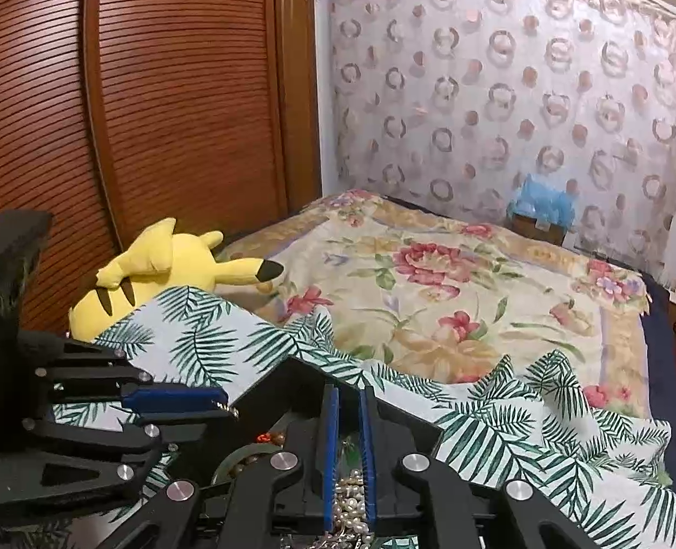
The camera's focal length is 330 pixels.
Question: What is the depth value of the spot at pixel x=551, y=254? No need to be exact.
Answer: 104 centimetres

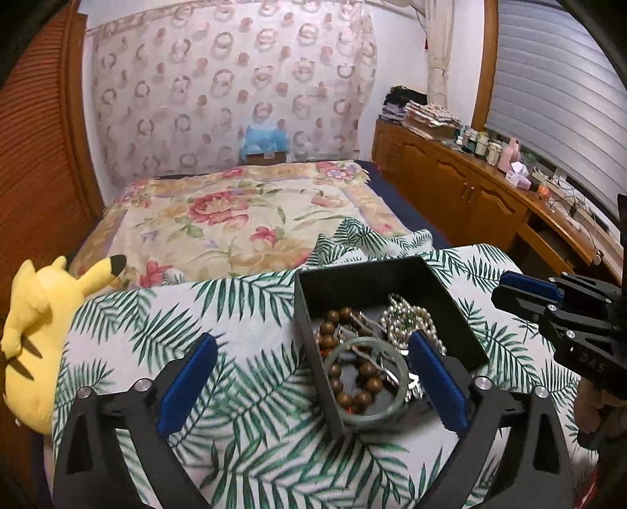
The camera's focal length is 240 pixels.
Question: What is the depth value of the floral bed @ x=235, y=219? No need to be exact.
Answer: 86 centimetres

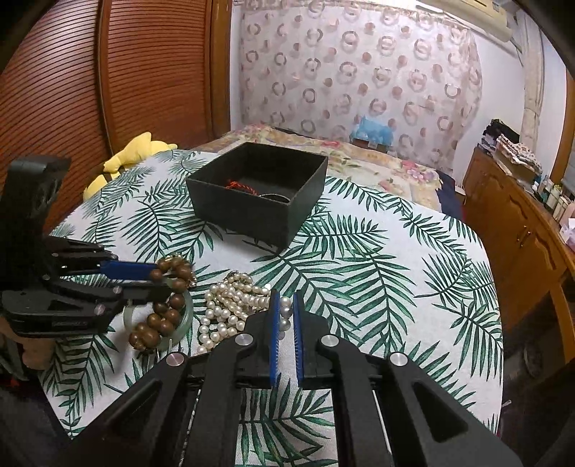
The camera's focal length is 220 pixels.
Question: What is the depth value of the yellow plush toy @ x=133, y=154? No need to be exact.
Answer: 58 centimetres

